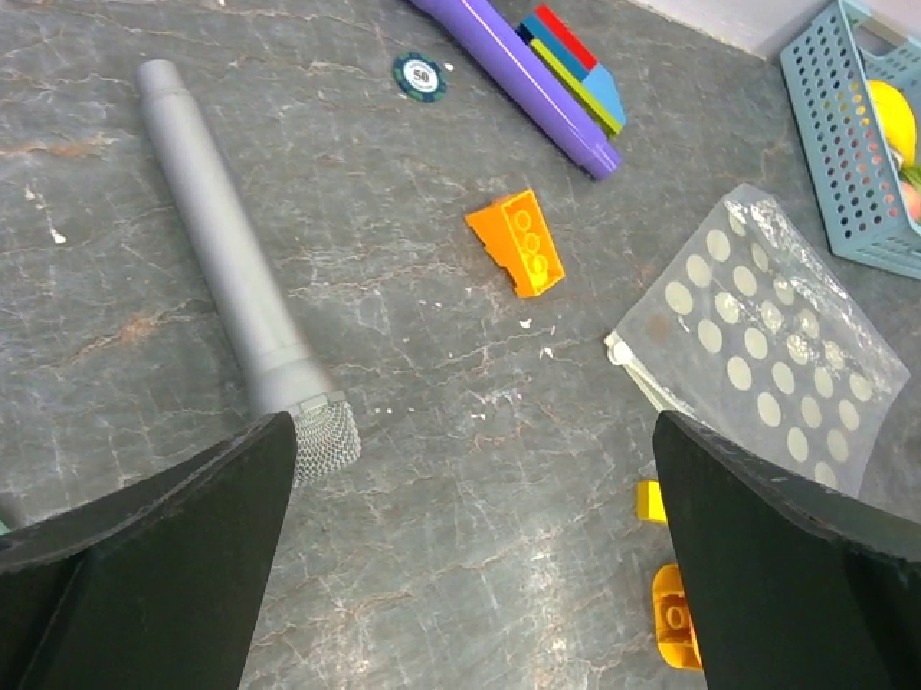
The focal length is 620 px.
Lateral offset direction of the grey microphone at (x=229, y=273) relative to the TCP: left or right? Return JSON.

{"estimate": "left"}

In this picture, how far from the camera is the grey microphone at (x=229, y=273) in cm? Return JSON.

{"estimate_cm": 30.2}

